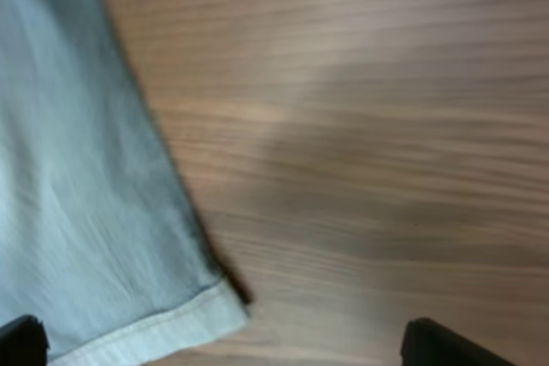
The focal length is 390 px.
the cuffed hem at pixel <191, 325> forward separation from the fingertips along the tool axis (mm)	153
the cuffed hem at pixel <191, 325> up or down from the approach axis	down
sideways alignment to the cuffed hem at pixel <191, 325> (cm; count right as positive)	-2.5
